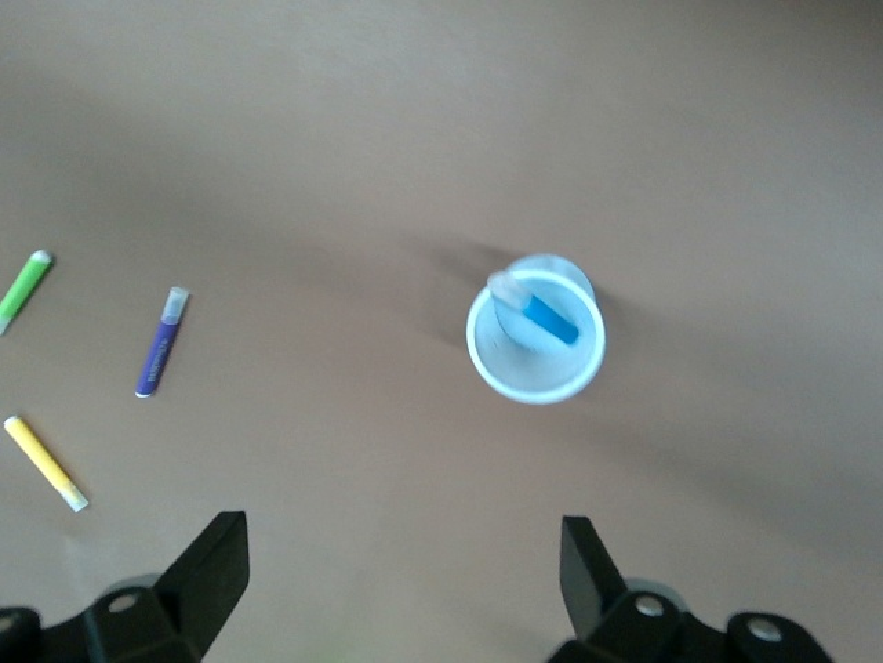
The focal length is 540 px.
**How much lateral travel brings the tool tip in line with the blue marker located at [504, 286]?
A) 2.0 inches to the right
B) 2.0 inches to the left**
A

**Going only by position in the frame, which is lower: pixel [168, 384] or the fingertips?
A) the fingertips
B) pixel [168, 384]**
A

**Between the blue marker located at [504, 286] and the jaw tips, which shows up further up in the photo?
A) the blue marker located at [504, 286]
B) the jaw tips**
A

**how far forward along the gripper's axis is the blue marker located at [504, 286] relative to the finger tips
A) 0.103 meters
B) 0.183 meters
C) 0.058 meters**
B

